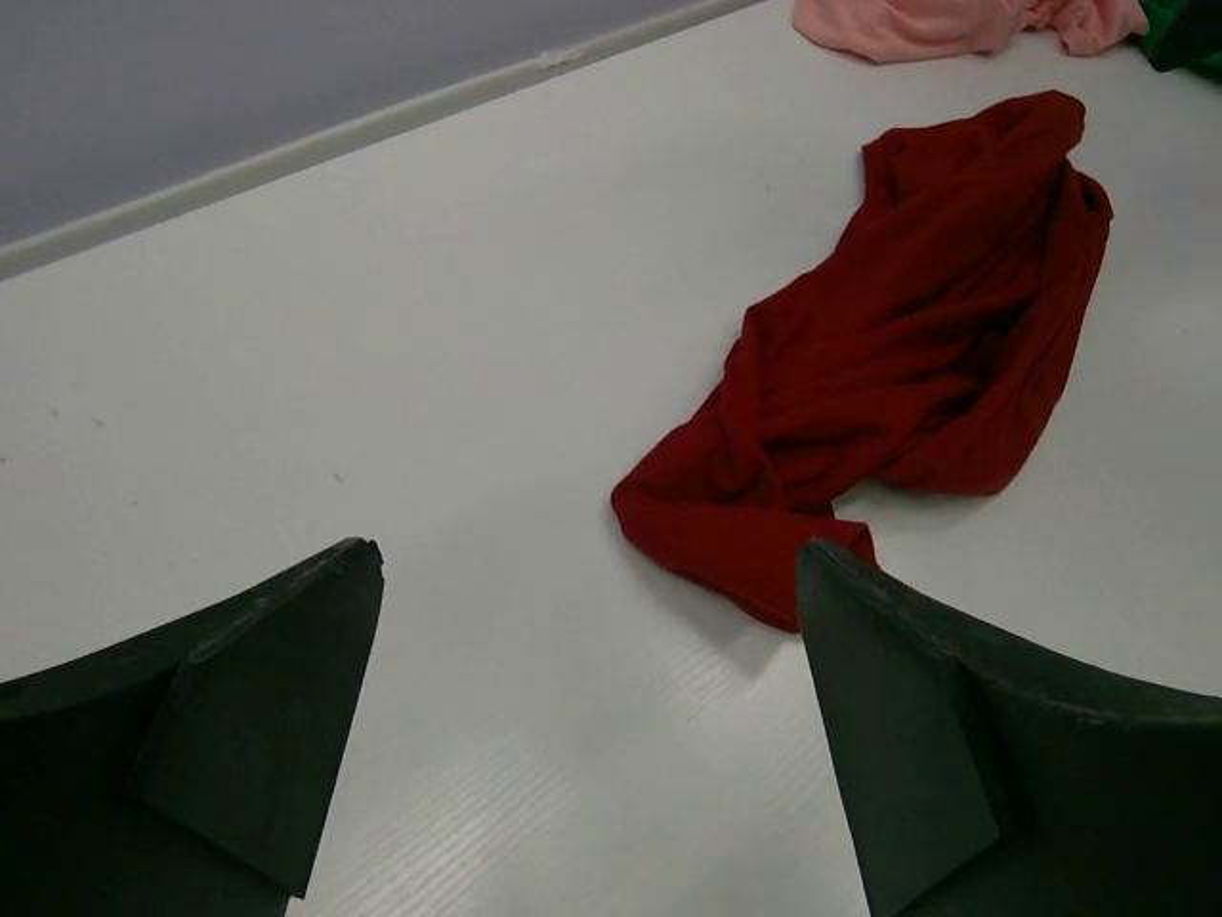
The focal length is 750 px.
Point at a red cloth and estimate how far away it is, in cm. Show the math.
Pixel: (909, 362)
Endpoints: (796, 280), (1030, 452)
Apparent size = √((1030 − 796)² + (452 − 280)²) = 290 px
Actual size ≈ 17.0 cm
Distance from the camera = focal length × actual size ÷ apparent size = 750 × 17.0 ÷ 290 = 44.0 cm
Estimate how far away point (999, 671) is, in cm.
8.0
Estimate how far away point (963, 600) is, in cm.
39.6
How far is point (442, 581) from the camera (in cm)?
38.7
